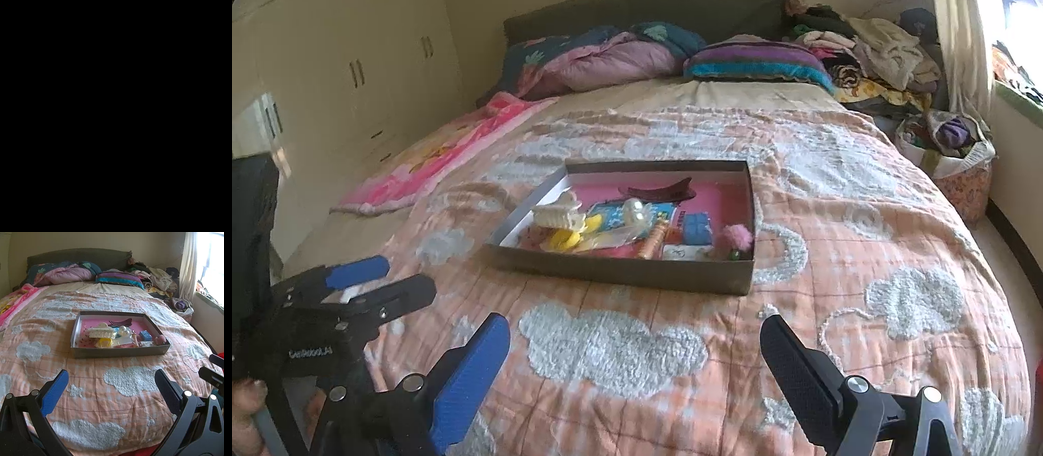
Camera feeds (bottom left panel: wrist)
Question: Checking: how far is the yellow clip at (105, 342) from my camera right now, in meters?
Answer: 0.295

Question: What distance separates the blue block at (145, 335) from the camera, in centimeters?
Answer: 35.3

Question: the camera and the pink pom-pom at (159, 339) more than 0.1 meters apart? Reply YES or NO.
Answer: YES

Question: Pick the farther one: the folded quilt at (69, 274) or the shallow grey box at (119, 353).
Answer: folded quilt

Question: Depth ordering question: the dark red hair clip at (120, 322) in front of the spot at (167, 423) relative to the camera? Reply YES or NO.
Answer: NO

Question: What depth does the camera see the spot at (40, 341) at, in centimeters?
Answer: 30.1

